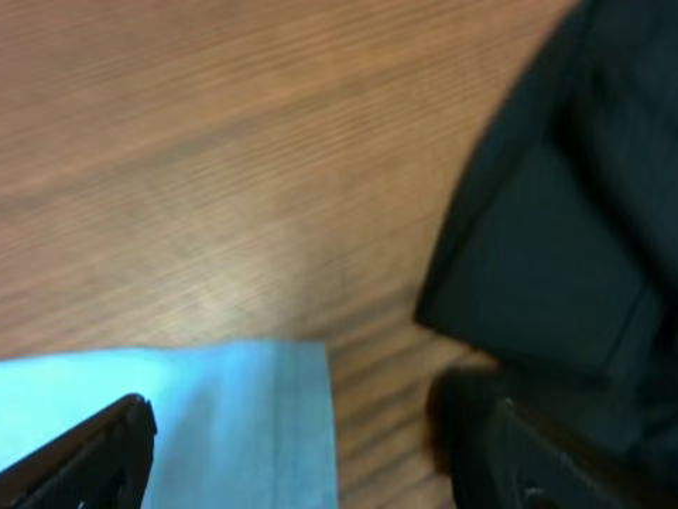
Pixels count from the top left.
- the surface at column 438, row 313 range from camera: 6.6 in.
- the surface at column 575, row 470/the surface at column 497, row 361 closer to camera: The surface at column 575, row 470.
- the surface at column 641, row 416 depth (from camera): 6.7 in.
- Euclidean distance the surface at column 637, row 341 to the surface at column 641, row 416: 1.1 in.
